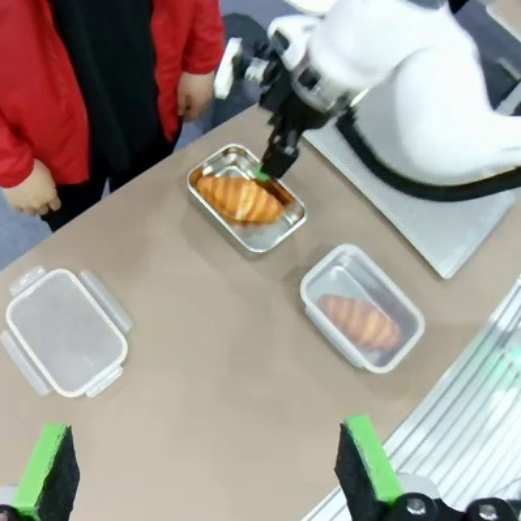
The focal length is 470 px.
Query: Give the depth of the bread near (240, 201) relative to the camera. [m]
Result: 0.75m
Query: From end to end, how long is the bread near (240, 201)? [m]
Result: 0.12m
Query: how wide the bread near (240, 201) is? [m]
Result: 0.07m
Query: Estimate how far from the lens the container near (345, 273) is. [m]
Result: 0.76m
